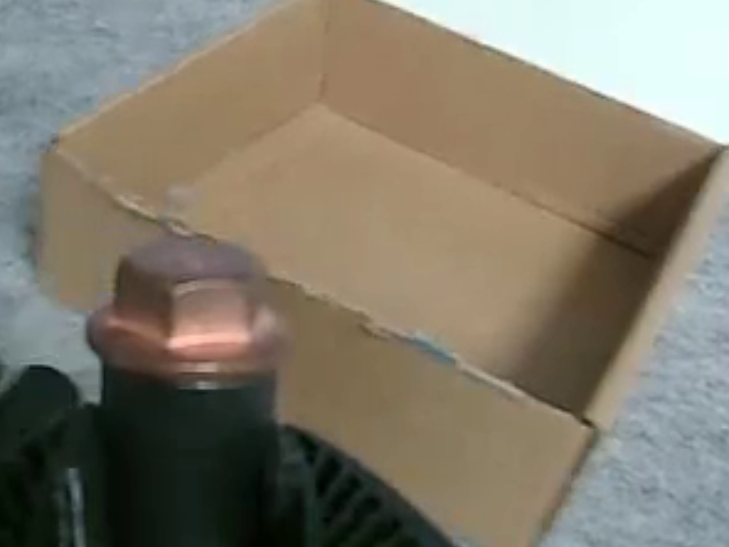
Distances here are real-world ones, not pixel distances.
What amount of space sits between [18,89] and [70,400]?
0.536 feet

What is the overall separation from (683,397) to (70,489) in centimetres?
25.9

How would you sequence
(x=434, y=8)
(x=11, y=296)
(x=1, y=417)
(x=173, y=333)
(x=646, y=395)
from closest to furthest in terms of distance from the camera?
(x=173, y=333), (x=1, y=417), (x=11, y=296), (x=646, y=395), (x=434, y=8)

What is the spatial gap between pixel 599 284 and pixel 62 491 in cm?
28.0

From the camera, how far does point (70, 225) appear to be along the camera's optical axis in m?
0.28

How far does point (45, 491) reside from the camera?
104 millimetres

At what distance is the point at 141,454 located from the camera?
0.11 metres

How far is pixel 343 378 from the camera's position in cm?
26.3

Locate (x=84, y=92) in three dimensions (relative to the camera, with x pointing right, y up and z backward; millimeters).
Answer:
(-100, 65, -387)

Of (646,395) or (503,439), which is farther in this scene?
(646,395)

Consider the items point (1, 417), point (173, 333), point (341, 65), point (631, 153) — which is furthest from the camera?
point (341, 65)

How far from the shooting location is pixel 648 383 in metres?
0.34

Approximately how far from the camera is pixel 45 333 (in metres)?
0.29

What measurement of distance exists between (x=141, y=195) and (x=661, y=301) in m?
0.15

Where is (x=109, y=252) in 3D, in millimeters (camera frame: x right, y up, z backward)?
(-65, 5, -281)

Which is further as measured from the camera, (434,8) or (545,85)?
(434,8)

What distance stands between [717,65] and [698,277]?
0.11 metres

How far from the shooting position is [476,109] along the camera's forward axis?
38.4cm

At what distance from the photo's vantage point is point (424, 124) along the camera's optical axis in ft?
1.30

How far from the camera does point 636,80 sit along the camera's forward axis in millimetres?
465

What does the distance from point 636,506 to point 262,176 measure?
0.509 feet

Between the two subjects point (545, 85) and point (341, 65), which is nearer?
point (545, 85)

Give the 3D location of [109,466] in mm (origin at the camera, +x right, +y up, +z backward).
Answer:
(-26, -20, -112)
